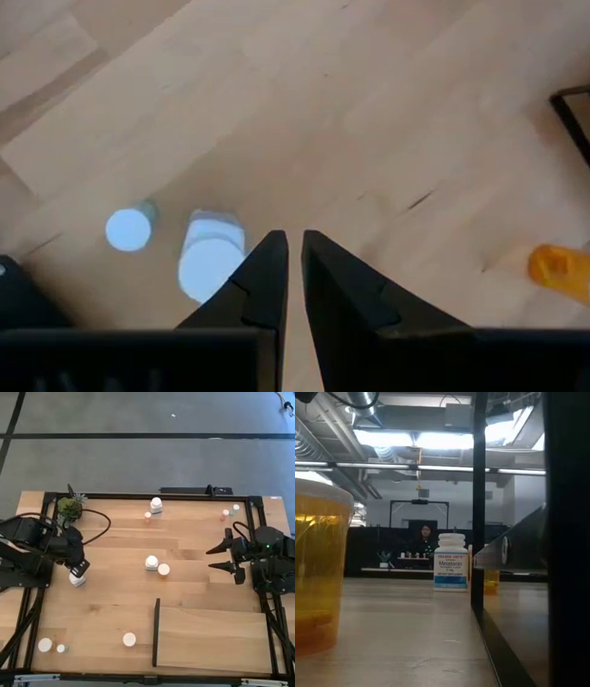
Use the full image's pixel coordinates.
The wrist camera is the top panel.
Prompt: How far is the white-capped bottle at (210, 256) laterally from where the fingertips are in centimetres? Roughly is fine.
Response: 4cm left.

Prompt: How much approach distance remains between the fingertips and the white-capped bottle at (210, 256) in centimetres? Roughly is fine.
Response: That'd be 10cm.

